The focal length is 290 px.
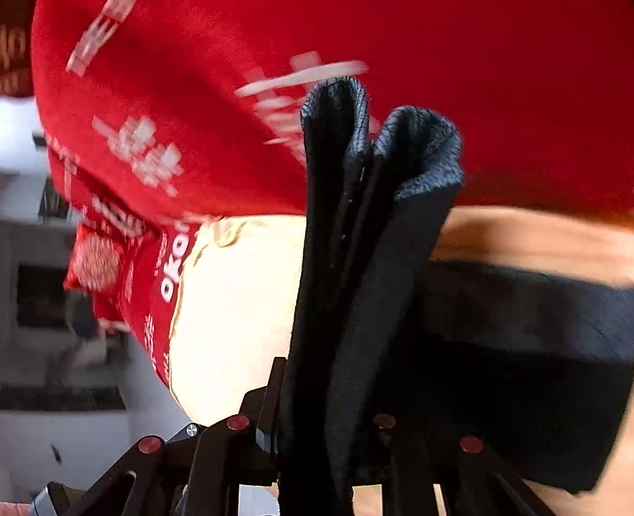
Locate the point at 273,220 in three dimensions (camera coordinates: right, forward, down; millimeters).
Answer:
(-62, 415, -55)

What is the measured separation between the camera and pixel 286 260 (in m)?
0.39

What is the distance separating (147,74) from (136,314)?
907 millimetres

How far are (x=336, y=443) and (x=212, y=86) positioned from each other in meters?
0.27

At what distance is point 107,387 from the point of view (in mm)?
2484

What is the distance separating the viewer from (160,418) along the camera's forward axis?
1899 mm

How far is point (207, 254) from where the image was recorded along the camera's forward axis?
53.5 centimetres

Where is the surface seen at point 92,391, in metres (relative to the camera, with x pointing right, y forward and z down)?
(-2.616, 2.351, 1.445)

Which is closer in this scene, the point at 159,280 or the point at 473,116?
the point at 473,116

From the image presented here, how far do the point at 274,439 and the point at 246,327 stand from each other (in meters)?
0.36

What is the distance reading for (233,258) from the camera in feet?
1.55

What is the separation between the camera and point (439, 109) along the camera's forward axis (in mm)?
161

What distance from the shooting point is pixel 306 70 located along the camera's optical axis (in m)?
0.17

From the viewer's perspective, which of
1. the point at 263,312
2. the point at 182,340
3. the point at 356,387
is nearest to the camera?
the point at 356,387

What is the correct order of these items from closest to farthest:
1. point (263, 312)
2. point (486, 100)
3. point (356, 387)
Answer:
point (356, 387) < point (486, 100) < point (263, 312)

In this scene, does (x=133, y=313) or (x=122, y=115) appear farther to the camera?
(x=133, y=313)

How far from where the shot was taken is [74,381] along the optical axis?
2285 millimetres

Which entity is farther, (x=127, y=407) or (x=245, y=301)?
(x=127, y=407)

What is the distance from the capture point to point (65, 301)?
2324 mm

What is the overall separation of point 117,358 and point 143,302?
270.0 cm

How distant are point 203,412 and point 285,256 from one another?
0.35 meters

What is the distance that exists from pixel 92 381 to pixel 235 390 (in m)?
3.44

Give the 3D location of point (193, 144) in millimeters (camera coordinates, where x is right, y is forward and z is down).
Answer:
(-142, 301, -136)
